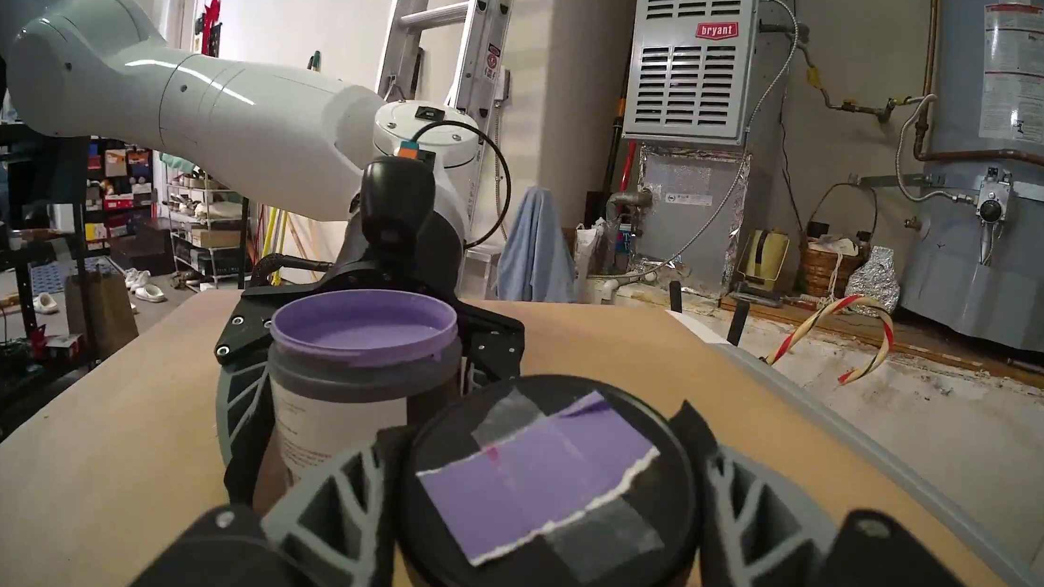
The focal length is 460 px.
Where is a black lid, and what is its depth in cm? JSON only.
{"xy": [549, 513], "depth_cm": 8.9}
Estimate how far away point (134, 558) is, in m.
0.132
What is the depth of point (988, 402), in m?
0.939
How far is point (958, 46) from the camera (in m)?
1.027
